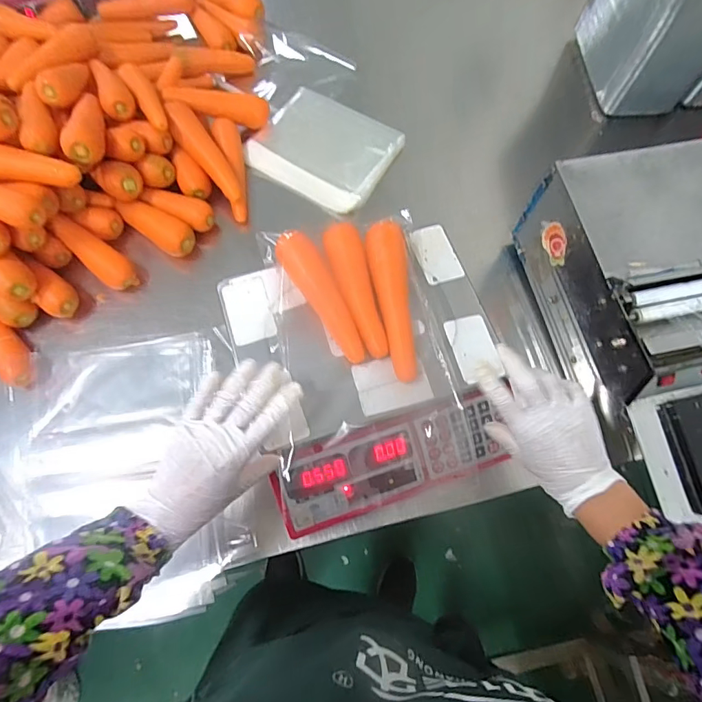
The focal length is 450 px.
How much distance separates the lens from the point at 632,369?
490 millimetres

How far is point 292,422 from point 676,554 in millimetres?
355

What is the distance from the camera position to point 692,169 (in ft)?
1.791

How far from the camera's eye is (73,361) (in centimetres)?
62.5

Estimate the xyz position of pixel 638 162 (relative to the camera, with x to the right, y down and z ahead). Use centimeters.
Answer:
(34.9, -22.9, 54.6)

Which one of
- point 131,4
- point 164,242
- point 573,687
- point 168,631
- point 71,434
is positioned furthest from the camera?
point 168,631

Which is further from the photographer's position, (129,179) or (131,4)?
(131,4)

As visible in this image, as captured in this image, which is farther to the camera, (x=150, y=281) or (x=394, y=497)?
(x=150, y=281)

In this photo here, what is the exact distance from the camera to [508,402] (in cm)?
44.0

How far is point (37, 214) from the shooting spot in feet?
1.858

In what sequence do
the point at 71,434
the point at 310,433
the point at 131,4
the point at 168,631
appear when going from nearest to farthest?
1. the point at 310,433
2. the point at 71,434
3. the point at 131,4
4. the point at 168,631

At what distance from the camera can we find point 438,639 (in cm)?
38.9

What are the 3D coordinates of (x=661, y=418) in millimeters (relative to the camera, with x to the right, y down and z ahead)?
(359, 78, 519)

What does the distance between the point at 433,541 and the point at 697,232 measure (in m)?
1.050

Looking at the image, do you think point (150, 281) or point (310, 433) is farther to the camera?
point (150, 281)

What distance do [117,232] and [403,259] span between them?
0.455 metres

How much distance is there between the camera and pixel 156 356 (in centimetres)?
63.3

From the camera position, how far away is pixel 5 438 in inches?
22.89

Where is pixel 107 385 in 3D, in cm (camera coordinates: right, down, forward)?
(-33.4, 4.7, 62.1)

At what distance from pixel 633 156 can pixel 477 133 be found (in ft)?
2.457

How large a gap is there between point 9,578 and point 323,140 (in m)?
0.713

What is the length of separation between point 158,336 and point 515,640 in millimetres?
1201

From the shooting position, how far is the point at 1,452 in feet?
1.904
